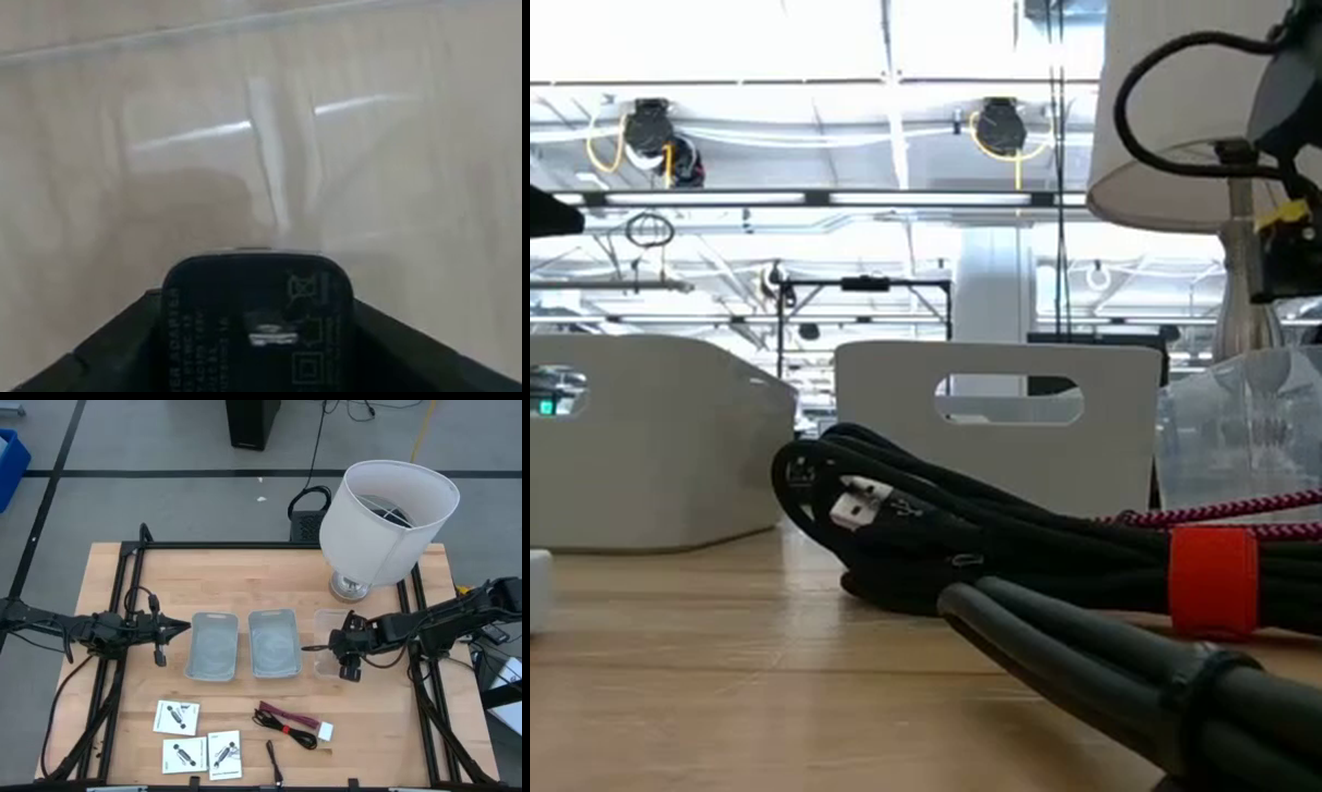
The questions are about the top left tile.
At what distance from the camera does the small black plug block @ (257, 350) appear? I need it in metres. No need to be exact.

About 0.08 m.

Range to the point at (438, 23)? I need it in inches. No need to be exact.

About 6 in.

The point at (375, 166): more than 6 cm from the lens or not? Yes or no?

Yes.

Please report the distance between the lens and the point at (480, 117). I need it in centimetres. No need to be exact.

About 14 cm.

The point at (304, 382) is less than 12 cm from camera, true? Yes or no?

Yes.

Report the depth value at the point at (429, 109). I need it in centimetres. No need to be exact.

About 14 cm.

